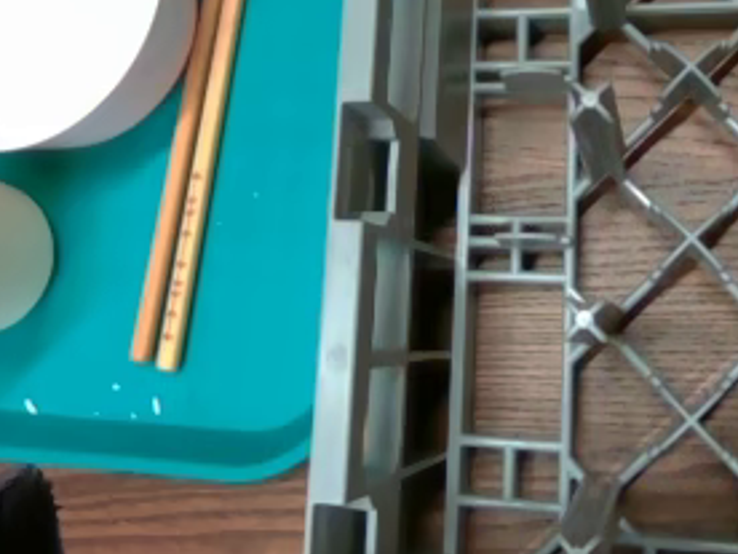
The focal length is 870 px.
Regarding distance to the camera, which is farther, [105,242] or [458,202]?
[105,242]

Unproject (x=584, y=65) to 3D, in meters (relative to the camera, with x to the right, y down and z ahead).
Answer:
(0.075, -0.073, 0.291)

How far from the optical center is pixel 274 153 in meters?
0.328

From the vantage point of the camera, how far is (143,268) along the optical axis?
342mm

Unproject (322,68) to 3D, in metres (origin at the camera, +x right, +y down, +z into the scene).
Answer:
(-0.017, -0.078, 0.324)

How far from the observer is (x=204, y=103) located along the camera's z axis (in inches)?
13.09

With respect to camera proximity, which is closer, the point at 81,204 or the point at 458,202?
the point at 458,202

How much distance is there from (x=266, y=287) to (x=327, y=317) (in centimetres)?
11.4

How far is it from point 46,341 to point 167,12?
137 mm

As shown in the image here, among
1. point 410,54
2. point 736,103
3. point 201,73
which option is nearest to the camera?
point 410,54

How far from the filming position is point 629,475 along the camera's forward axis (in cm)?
27.4

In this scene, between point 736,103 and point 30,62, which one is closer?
point 736,103

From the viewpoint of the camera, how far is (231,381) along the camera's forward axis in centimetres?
32.6

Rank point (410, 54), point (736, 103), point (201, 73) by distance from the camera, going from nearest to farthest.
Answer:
point (410, 54) → point (736, 103) → point (201, 73)

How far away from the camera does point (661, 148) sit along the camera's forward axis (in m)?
0.283

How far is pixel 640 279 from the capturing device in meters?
0.282

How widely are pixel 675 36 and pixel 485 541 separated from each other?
0.181 metres

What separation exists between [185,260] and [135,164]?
0.048 metres

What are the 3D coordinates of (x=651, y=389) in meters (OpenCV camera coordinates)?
(0.092, 0.037, 0.278)

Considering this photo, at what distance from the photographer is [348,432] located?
0.211m

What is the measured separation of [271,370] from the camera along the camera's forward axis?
321 mm

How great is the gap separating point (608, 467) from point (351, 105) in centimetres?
14.8

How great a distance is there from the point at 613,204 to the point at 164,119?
6.92 inches
